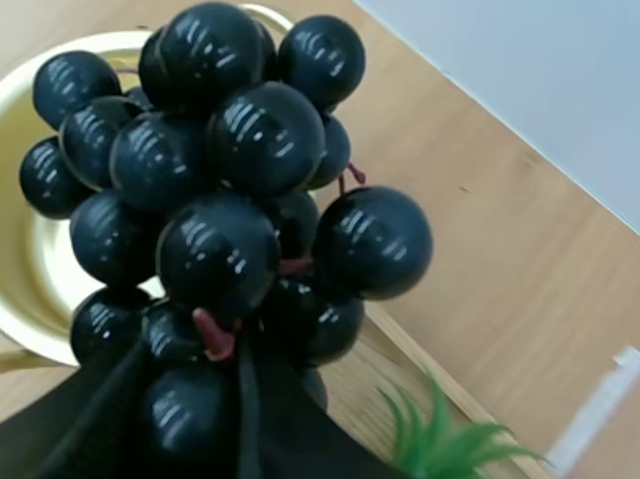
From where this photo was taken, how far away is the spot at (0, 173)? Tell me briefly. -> The depth is 291 mm.
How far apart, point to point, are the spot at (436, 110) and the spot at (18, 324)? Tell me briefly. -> About 270 mm apart.
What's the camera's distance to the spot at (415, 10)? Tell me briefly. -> Its depth is about 397 mm.
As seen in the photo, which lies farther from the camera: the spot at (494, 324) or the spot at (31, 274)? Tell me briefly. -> Farther: the spot at (494, 324)
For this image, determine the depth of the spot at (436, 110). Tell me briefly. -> 396 mm.
